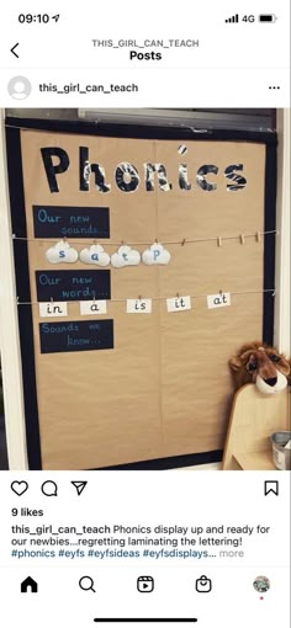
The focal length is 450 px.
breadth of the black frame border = 106 cm.
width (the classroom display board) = 101 cm.
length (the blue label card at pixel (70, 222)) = 30 cm.
